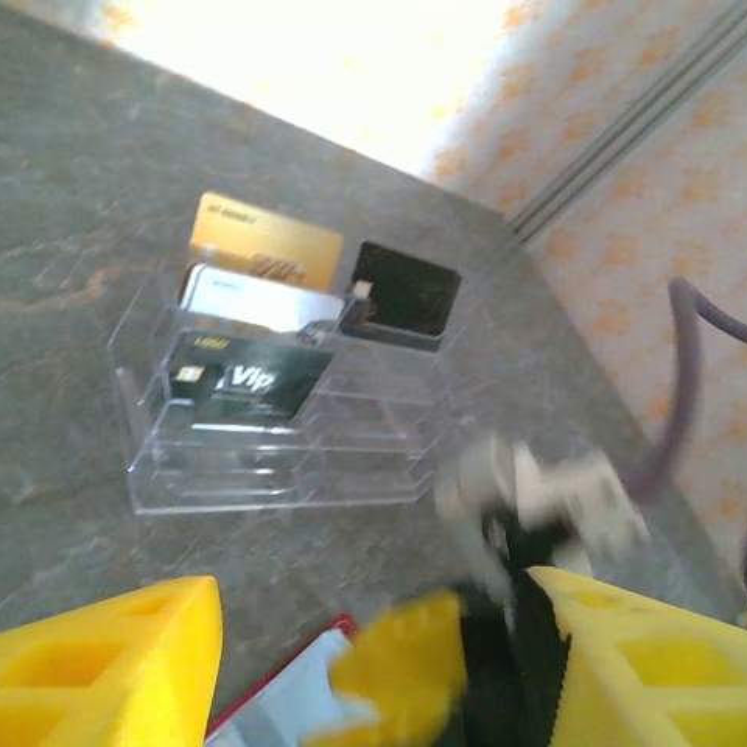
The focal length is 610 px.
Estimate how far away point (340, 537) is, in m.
0.36
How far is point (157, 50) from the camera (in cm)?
54.9
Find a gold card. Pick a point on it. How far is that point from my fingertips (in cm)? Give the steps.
Where the fingertips would meet: pixel (369, 601), depth ≈ 9.4 cm
Gold card: pixel (238, 237), depth ≈ 29.9 cm
Forward = object depth − fingertip depth = 29.9 − 9.4 = 20.5 cm
Right of the fingertips ≈ -6.1 cm
Down from the fingertips ≈ -10.2 cm
Straight-line distance = √(forward² + right² + down²) = √(20.5² + (-6.1)² + (-10.2)²) = 23.7 cm
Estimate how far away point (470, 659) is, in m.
0.23
